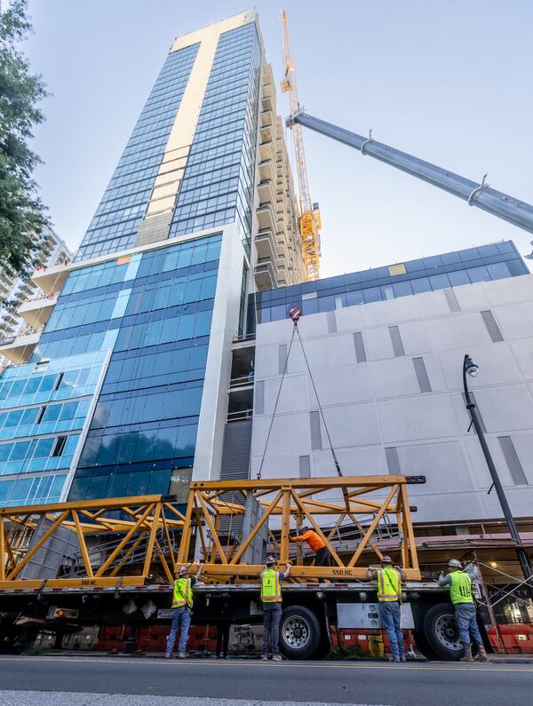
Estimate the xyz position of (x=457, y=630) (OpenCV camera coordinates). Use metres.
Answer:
(4.00, 5.84, 8.58)

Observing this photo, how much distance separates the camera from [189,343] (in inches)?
1246

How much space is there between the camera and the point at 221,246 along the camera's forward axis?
123ft

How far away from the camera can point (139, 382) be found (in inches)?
1216

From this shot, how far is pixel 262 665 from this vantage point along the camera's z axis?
286 inches

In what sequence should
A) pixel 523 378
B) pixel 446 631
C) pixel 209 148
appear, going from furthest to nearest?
pixel 209 148 → pixel 523 378 → pixel 446 631

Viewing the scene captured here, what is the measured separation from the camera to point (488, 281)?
30.3 metres

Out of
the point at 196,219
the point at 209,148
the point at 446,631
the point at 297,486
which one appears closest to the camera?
the point at 446,631

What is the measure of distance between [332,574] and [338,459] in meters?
14.0

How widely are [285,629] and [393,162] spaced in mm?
23036

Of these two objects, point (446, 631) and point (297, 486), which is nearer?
point (446, 631)

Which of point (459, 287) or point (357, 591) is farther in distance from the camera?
point (459, 287)

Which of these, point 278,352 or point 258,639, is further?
point 278,352

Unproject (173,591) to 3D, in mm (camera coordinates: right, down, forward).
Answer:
(-2239, 5764, 9852)

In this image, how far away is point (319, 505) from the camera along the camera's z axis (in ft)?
45.4

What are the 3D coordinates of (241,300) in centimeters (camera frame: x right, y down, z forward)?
(-233, -483, 3762)

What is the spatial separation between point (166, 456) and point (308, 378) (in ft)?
35.1

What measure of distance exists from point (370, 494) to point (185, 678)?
18.4 meters

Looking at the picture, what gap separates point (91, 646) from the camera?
14.6 meters

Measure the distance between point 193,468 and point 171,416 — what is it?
14.9ft

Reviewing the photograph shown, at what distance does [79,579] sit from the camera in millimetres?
11438

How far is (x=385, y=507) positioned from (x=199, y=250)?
1242 inches

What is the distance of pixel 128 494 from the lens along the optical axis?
25.8m
